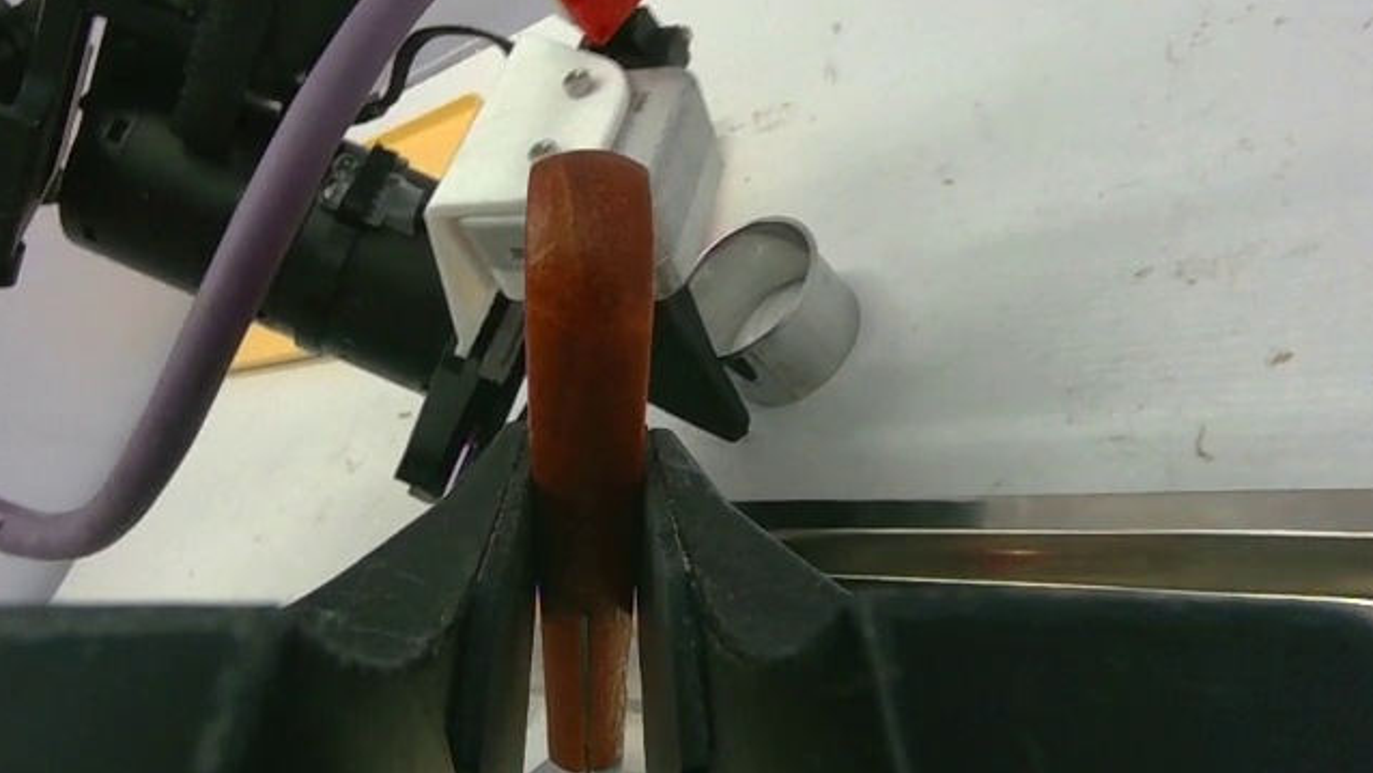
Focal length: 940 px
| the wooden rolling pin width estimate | 13 millimetres |
